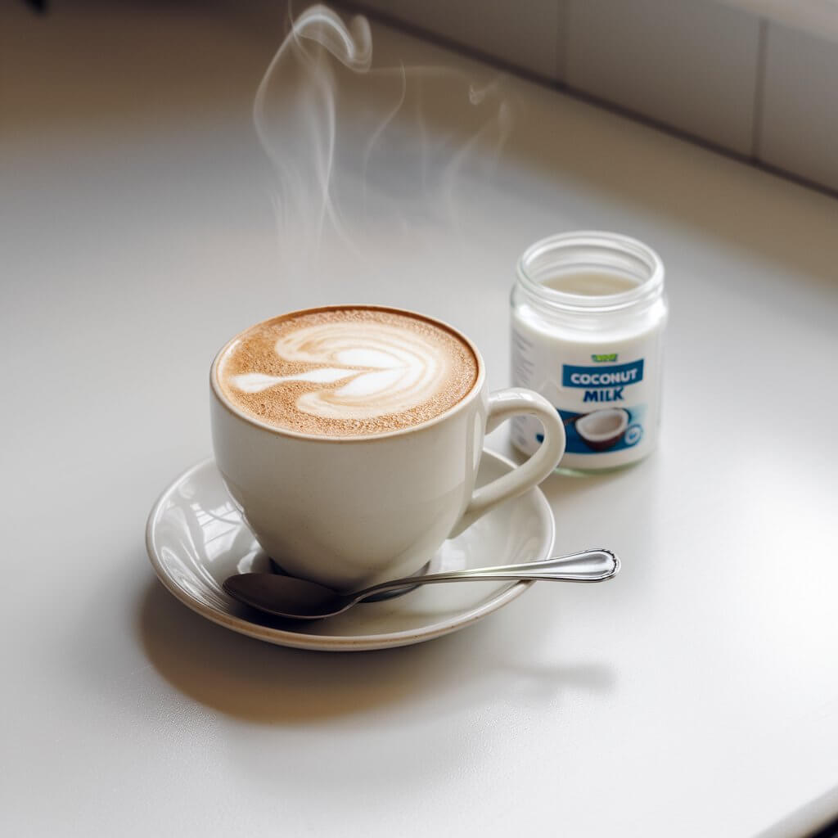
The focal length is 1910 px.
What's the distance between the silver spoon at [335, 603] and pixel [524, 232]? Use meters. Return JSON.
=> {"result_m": 0.364}
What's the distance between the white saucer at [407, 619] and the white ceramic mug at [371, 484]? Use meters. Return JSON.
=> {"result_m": 0.057}
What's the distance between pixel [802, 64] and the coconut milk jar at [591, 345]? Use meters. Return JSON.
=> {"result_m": 0.319}
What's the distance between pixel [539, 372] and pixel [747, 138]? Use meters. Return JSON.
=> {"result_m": 0.347}
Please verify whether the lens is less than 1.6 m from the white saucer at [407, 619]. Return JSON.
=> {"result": true}
